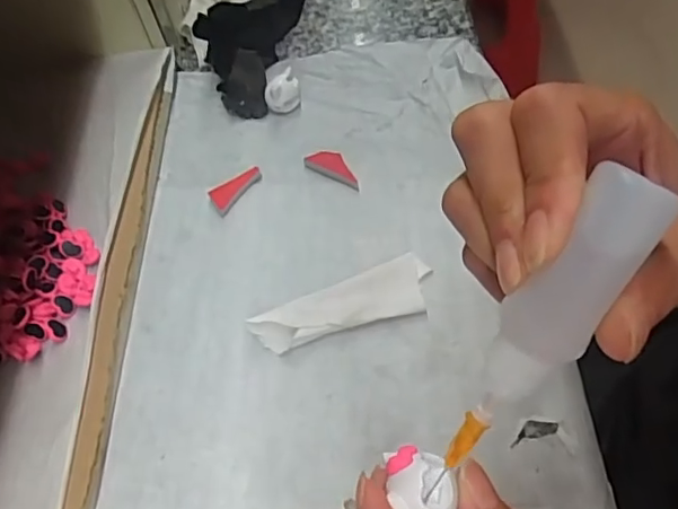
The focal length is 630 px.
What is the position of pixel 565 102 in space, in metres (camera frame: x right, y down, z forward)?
(0.055, -0.037, 0.150)

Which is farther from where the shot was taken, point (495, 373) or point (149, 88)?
point (149, 88)

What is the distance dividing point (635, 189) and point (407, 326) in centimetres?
18.2

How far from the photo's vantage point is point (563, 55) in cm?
185.5

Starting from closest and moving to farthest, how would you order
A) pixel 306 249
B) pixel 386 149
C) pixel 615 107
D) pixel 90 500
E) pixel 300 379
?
pixel 615 107
pixel 90 500
pixel 300 379
pixel 306 249
pixel 386 149

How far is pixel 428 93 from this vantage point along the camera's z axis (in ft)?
1.291

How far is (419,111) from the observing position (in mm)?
387

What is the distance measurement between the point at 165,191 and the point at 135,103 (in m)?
0.055

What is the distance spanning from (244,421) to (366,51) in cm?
25.5

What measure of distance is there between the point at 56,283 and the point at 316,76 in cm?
20.8

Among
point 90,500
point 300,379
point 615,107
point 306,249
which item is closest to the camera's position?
point 615,107

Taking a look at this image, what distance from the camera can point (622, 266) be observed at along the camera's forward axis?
13.8cm

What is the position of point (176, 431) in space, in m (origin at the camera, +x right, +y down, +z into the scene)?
(-0.073, 0.080, 0.291)

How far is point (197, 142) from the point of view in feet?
1.291

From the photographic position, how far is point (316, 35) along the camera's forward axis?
1.456 feet

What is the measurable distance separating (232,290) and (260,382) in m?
0.054

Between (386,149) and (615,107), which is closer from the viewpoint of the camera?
(615,107)

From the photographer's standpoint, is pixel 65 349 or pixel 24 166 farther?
pixel 24 166

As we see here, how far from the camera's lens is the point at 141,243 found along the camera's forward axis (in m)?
0.339

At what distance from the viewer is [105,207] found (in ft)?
1.120

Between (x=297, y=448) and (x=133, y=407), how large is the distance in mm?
80

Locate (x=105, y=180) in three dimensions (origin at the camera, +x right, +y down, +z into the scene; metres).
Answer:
(-0.128, -0.041, 0.351)

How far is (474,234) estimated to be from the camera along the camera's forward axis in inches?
6.83
